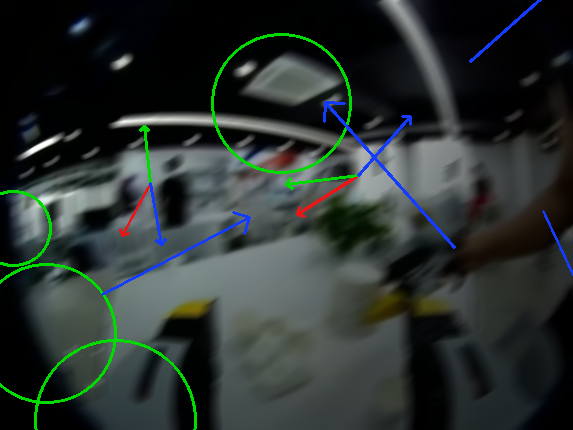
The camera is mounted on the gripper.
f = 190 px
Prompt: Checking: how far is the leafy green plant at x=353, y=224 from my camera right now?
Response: 0.77m

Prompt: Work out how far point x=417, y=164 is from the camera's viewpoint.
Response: 4.73m

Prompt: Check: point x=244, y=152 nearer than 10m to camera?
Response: Yep

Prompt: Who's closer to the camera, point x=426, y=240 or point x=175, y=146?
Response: Point x=426, y=240

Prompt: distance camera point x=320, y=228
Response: 0.90m

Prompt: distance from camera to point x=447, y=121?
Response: 2.64m

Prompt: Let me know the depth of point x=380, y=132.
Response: 4.55m

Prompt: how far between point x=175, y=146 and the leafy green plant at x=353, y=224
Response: 5.06m

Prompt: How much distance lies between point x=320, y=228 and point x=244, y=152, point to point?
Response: 5.24m

